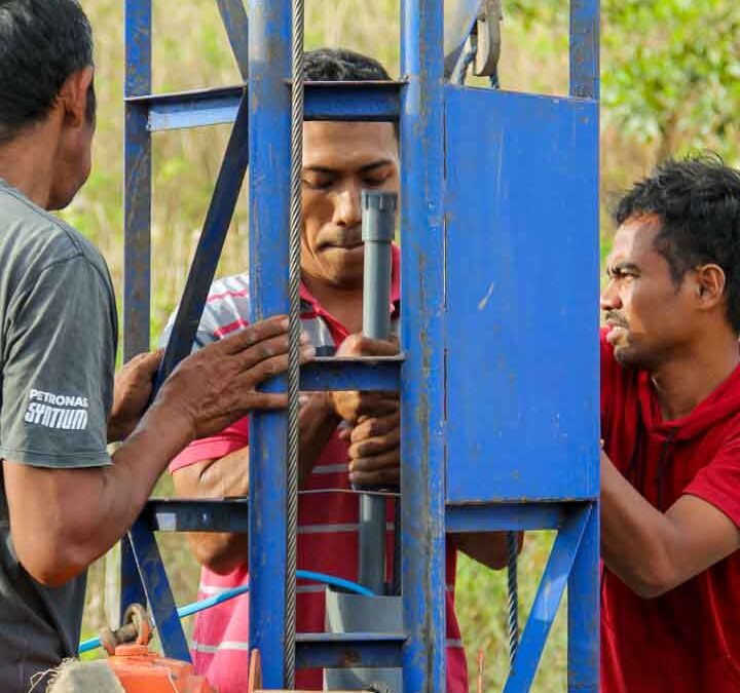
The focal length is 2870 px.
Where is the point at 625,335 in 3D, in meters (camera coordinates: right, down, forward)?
(0.71, -0.03, 7.95)

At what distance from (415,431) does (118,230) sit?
16.2m

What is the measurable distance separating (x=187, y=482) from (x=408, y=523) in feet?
3.78

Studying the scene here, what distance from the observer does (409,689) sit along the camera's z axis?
5.86 metres

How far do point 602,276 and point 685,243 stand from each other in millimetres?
9250

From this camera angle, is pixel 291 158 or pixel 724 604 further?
pixel 724 604

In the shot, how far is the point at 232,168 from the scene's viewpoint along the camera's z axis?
628cm

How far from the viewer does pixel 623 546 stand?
23.0ft

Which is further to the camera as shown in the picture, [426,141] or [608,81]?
[608,81]

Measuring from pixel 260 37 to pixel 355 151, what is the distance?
1280mm

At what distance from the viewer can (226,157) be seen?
20.5ft

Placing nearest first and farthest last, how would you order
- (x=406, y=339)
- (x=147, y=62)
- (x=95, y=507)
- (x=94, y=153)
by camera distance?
(x=95, y=507), (x=406, y=339), (x=147, y=62), (x=94, y=153)

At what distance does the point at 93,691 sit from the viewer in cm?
476

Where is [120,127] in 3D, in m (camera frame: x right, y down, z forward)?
(-2.16, -1.90, 24.86)

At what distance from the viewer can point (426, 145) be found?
18.9 feet

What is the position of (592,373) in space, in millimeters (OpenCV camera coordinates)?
(481, 58, 6203)

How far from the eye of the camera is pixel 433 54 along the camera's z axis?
580 centimetres

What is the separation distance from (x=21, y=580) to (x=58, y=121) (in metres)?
0.90

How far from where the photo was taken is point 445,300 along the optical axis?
19.3ft

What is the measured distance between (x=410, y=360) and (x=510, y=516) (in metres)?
0.50

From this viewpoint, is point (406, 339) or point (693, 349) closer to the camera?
point (406, 339)

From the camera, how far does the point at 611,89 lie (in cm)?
1686

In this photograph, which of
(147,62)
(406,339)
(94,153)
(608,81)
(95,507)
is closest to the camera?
(95,507)
